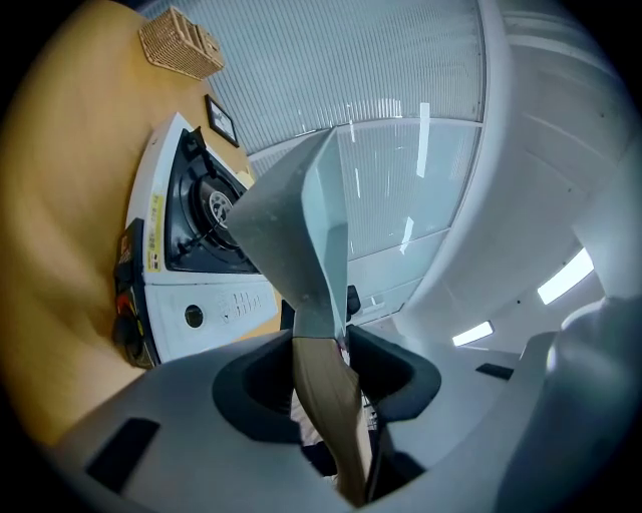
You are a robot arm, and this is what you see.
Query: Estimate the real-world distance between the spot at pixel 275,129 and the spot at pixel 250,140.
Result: 12.5 centimeters
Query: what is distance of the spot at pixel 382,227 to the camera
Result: 115.2 centimeters
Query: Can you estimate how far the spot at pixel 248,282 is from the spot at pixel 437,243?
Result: 195.3 centimeters
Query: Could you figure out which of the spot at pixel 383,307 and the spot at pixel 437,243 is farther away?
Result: the spot at pixel 383,307
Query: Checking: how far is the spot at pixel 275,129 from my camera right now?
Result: 54.8 centimeters
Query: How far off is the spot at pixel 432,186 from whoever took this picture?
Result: 92.9 centimeters
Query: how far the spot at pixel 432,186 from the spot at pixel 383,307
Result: 249.9 centimeters
